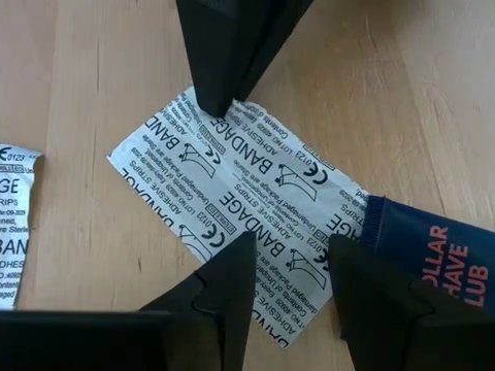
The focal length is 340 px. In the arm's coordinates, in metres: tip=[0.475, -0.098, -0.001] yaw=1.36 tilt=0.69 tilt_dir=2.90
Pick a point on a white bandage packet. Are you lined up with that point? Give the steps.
White bandage packet: pixel (236, 176)
Spot straight below the gripper: (291, 246)
Offset right in the image ≈ -0.018 m
Offset up in the image ≈ 0.024 m
Image right, in the arm's axes = (cos(yaw), sin(yaw)) = (cos(1.36), sin(1.36)) = (0.209, 0.978)
Image up, in the arm's axes = (-sin(yaw), cos(yaw)) = (-0.978, 0.209)
Move = offset right · image right + offset up · image up = -0.018 · (0.209, 0.978) + 0.024 · (-0.978, 0.209) = (-0.027, -0.013) m
Goal = tip + move = (0.475, -0.098) + (-0.027, -0.013) = (0.448, -0.111) m
Distance to move = √((-0.027)² + (-0.013)²) = 0.030 m
Lined up (within 0.02 m)? 0.030 ≥ 0.02, so no
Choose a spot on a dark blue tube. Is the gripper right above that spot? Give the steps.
Dark blue tube: pixel (464, 269)
Spot straight below the gripper: (291, 246)
Offset right in the image ≈ 0.047 m
Offset up in the image ≈ -0.009 m
Image right, in the arm's axes = (cos(yaw), sin(yaw)) = (cos(1.36), sin(1.36)) = (0.209, 0.978)
Image up, in the arm's axes = (-sin(yaw), cos(yaw)) = (-0.978, 0.209)
Move = offset right · image right + offset up · image up = 0.047 · (0.209, 0.978) + (-0.009) · (-0.978, 0.209) = (0.019, 0.044) m
Goal = tip + move = (0.475, -0.098) + (0.019, 0.044) = (0.494, -0.054) m
Distance to move = √(0.019² + 0.044²) = 0.048 m
Lined up (within 0.02 m)? 0.048 ≥ 0.02, so no
